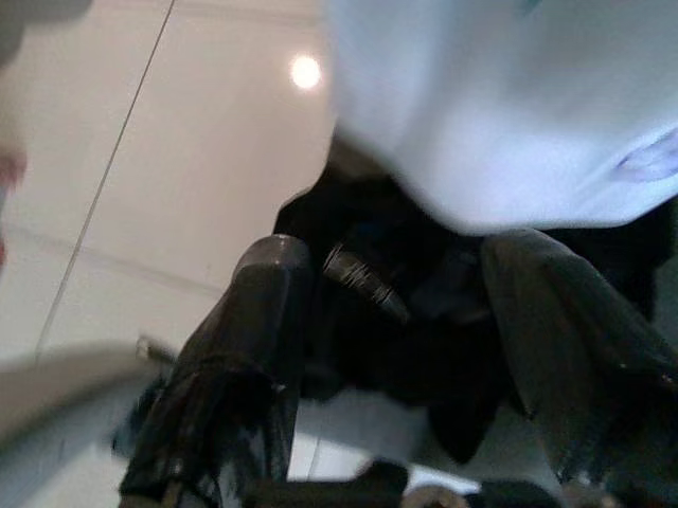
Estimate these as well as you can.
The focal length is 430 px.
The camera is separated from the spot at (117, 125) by 85.5 centimetres.
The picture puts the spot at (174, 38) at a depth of 87.2 centimetres.
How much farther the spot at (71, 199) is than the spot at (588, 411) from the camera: 77.1 centimetres.
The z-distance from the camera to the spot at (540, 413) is 7.4 centimetres.
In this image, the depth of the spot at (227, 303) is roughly 7.0 centimetres.
